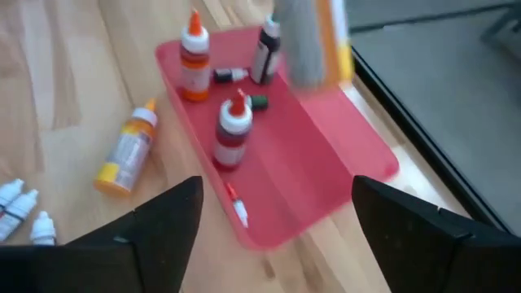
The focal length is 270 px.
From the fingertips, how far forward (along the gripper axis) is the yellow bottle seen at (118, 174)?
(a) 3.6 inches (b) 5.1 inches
b
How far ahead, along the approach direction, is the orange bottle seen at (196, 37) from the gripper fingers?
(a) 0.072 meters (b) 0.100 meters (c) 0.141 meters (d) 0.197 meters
d
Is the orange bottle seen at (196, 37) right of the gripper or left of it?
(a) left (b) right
a
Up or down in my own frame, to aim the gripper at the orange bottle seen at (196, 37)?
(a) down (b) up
b
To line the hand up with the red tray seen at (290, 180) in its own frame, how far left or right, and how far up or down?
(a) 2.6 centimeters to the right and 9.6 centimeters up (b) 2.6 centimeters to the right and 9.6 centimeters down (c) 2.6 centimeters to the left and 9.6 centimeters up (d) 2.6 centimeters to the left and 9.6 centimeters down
b
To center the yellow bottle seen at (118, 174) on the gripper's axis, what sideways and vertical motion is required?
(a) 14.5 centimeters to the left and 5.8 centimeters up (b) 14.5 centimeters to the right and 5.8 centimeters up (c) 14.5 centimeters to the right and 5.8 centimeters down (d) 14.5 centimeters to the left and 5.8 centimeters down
d
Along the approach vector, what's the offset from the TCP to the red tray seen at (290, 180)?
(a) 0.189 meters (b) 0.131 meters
a
